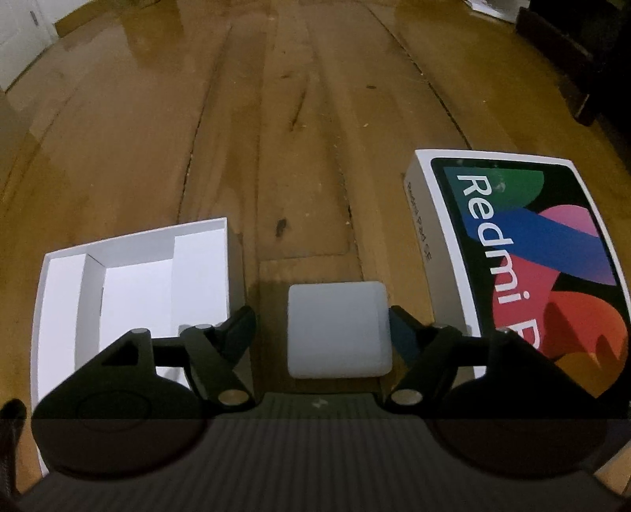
**Is the spot at pixel (464, 184) located more distant from the camera compared to the spot at pixel (211, 303)?**
Yes.

**From the viewpoint of this shot, is the white rounded cube under 10 inches away?**
Yes.

**camera to the Redmi Pad box lid at (525, 256) distance pls
Give it in inches. Just the number.**
5.8

